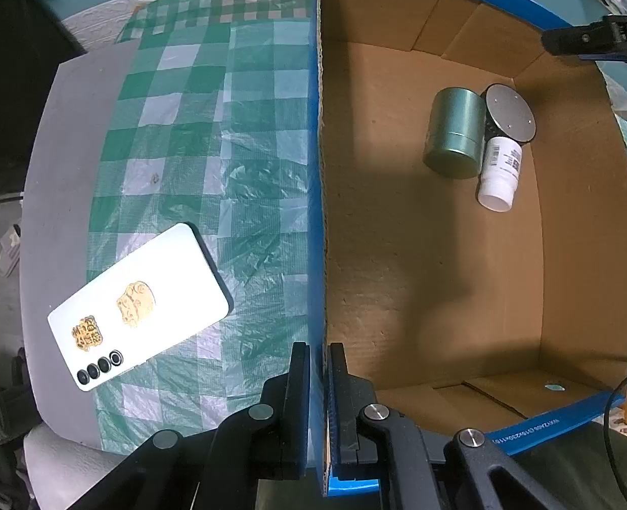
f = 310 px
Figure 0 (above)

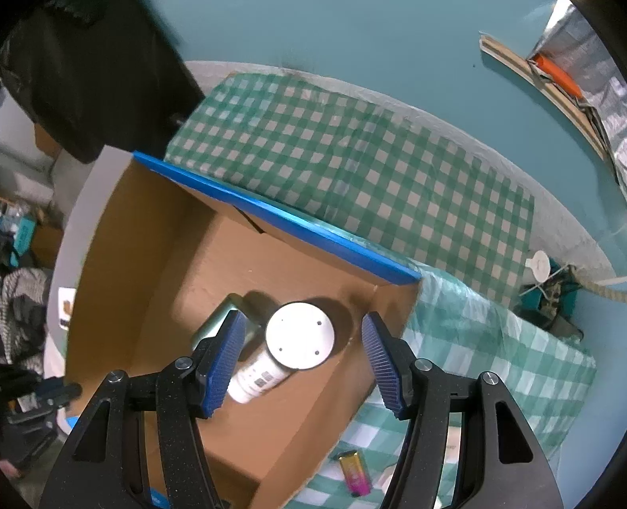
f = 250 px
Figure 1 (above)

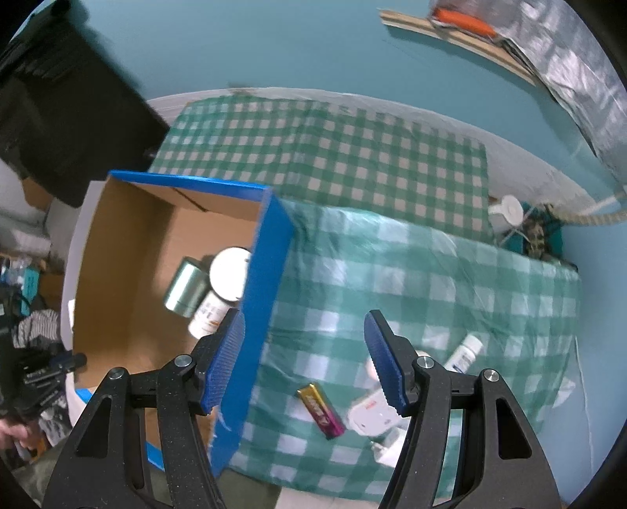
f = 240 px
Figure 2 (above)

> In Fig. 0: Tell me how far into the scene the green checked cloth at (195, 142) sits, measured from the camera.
21.7 cm.
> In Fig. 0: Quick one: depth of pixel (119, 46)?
21.5 cm.
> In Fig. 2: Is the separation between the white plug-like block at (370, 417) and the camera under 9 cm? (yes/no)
No.
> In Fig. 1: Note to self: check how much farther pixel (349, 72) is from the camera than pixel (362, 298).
32.6 cm.
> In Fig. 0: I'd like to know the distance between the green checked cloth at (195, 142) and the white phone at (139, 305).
12.9 cm.
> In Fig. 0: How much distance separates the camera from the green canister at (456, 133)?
19.1 cm.
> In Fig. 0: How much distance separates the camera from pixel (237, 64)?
22.4 cm.
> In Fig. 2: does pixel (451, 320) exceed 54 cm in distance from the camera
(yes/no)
No.
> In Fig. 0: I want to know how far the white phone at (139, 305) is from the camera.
20.1 cm.
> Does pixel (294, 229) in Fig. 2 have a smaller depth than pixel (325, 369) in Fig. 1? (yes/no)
No.
